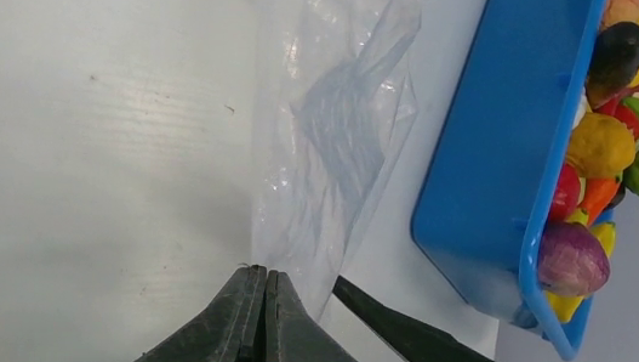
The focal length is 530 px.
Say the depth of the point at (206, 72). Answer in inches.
The depth of the point at (206, 72) is 11.9 inches.
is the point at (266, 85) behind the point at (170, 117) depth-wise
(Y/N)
Y.
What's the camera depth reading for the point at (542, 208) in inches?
The point at (542, 208) appears at a camera distance of 17.1 inches.
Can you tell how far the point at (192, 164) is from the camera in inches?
The estimated depth of the point at (192, 164) from the camera is 11.8 inches.
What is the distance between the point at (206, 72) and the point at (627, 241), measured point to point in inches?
Straight-line distance, the point at (206, 72) to the point at (627, 241): 26.1 inches.
